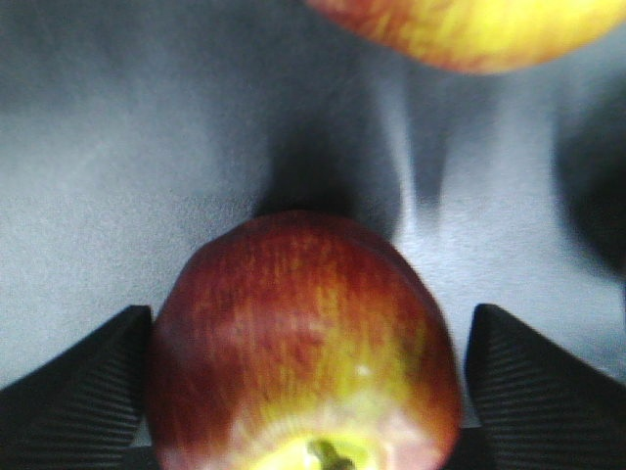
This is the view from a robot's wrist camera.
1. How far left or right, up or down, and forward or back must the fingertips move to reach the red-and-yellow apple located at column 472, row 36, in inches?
The red-and-yellow apple located at column 472, row 36 is 1 inch right, 3 inches up and 1 inch back.
